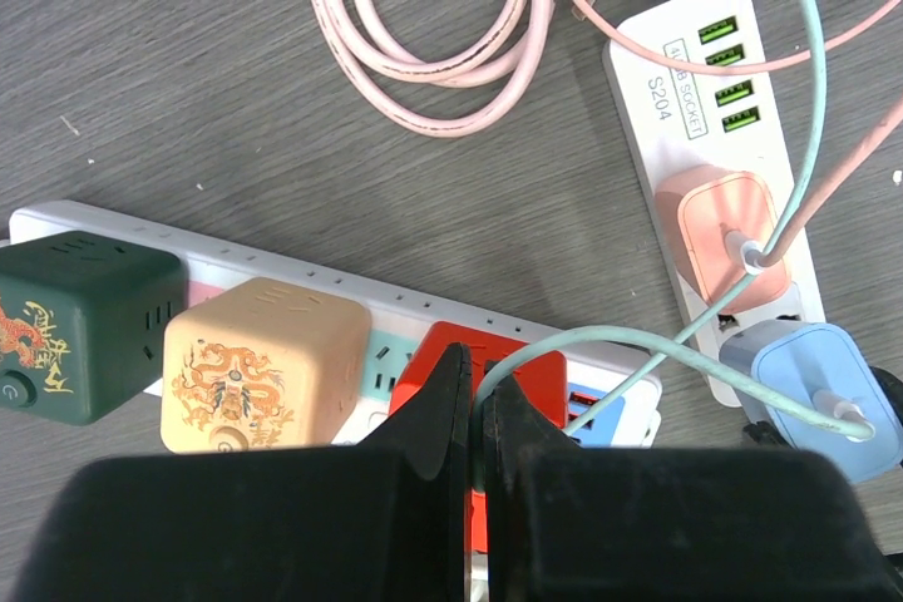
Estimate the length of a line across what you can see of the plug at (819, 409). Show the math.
Real size ≈ 4.7 cm
Edges: (766, 320), (862, 481)
Size in pixels = sqrt((862 - 766)^2 + (481 - 320)^2) = 187 px
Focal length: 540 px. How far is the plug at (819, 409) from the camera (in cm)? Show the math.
Depth = focal length * real size / size in pixels = 540 * 4.7 / 187 = 13.6 cm
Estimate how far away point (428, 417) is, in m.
0.096
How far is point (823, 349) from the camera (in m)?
0.139
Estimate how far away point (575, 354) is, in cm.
23.1
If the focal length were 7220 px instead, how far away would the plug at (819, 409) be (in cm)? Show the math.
Depth = focal length * real size / size in pixels = 7220 * 4.7 / 187 = 181.5 cm
